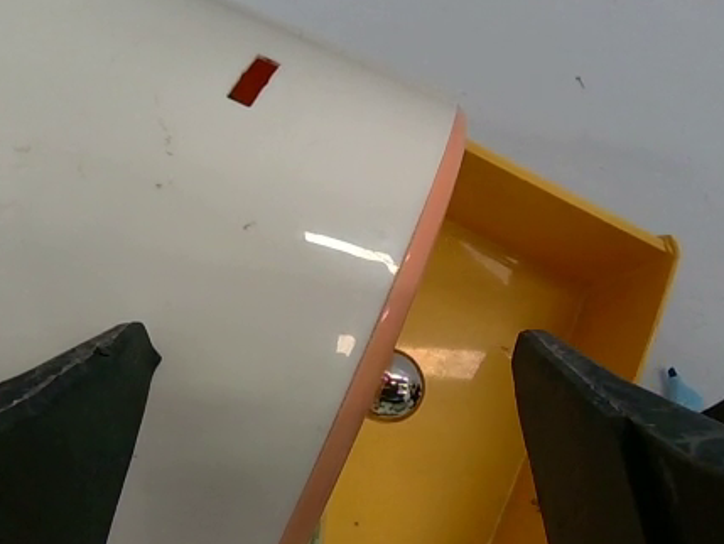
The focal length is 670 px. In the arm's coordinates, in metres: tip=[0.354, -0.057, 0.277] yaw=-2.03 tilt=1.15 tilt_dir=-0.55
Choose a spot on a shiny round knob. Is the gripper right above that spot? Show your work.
Shiny round knob: at (402, 392)
Going straight down, the gripper lands at: (325, 346)
Gap right in the image ≈ 0.029 m
Gap up in the image ≈ -0.008 m
Image right, in the arm's axes = (cos(yaw), sin(yaw)) = (cos(-2.03), sin(-2.03)) = (-0.443, -0.896)
Image up, in the arm's axes = (-sin(yaw), cos(yaw)) = (0.896, -0.443)
Move = gap right × image right + gap up × image up = 0.029 × (-0.443, -0.896) + (-0.008) × (0.896, -0.443) = (-0.020, -0.022) m
Goal = tip + move = (0.354, -0.057) + (-0.020, -0.022) = (0.334, -0.079) m
Distance to move = √((-0.020)² + (-0.022)²) = 0.030 m
Lined up (within 0.02 m)? 0.030 ≥ 0.02, so no
